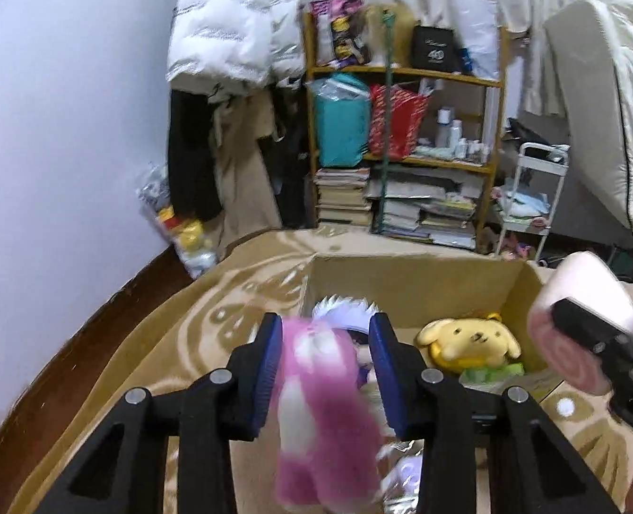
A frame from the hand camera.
Point <133, 175> sits 35.9 in from the camera.
The camera is separated from the cardboard box at pixel <425, 275> by 11.4 in.
In camera coordinates, point <242, 431> has a depth of 2.5 in.
Seen from the camera, point <408, 180> lies at a depth of 41.7 in.
Taking depth into account, the cardboard box at pixel <425, 275> and point <408, 180> are 34.1 in apart.
Looking through the camera, point <378, 79> is about 33.9 in away.
